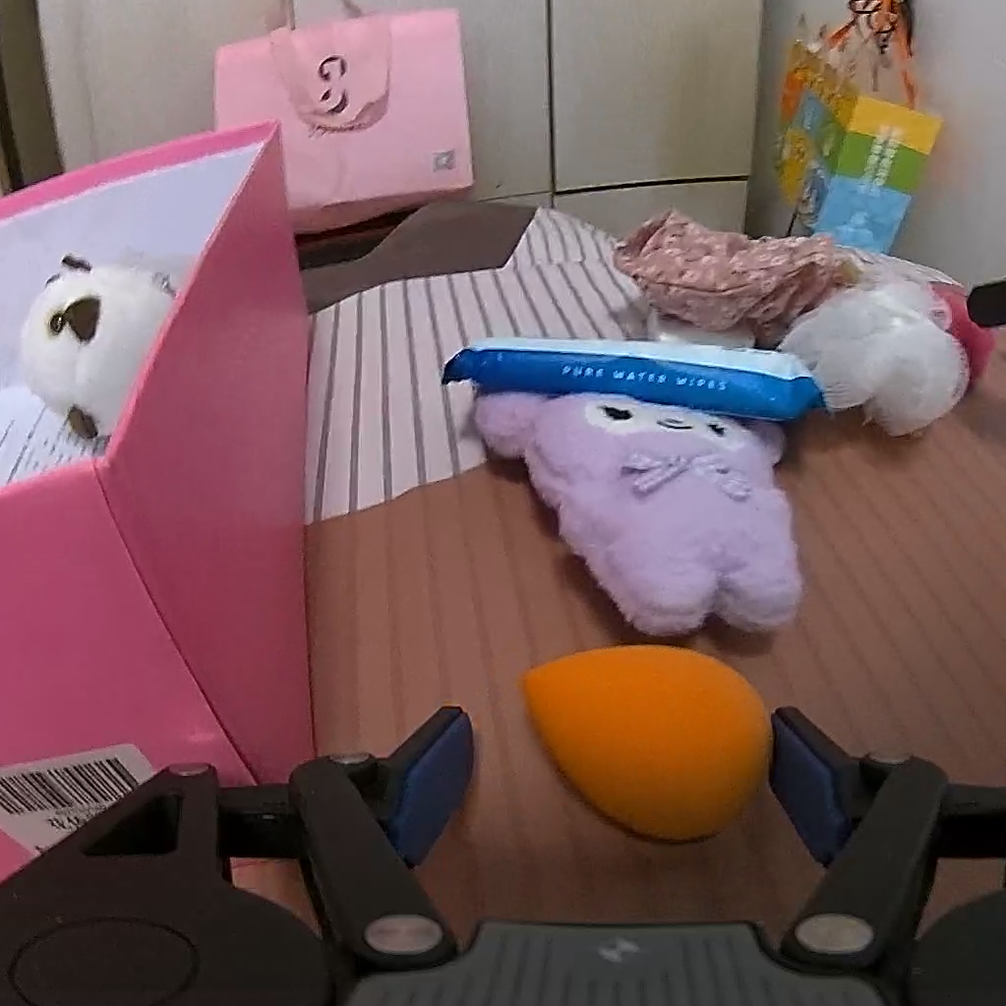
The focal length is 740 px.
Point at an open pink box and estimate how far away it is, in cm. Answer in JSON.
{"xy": [66, 584], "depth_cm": 7.8}
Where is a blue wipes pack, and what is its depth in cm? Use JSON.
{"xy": [641, 378], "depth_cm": 22.6}
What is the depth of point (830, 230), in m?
0.760
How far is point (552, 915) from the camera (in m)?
0.141
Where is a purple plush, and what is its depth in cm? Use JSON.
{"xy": [676, 515], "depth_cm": 17.5}
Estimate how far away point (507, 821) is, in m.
0.158
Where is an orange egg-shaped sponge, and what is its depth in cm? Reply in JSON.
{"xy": [648, 739], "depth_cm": 13.6}
